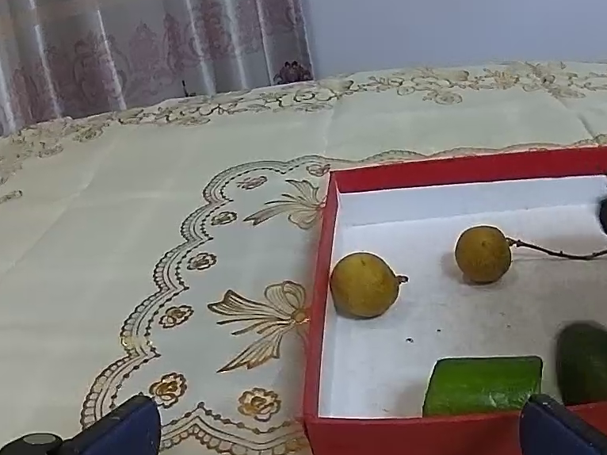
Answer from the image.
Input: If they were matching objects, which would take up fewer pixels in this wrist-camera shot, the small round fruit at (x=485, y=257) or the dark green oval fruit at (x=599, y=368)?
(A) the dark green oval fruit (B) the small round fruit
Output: B
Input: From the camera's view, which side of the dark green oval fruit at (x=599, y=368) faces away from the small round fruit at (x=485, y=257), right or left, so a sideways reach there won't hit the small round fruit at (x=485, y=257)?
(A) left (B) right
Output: B
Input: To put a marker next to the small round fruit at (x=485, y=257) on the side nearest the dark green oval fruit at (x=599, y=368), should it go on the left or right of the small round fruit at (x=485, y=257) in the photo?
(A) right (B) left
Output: A
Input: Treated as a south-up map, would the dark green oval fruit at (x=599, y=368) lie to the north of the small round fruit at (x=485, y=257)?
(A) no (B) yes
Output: B
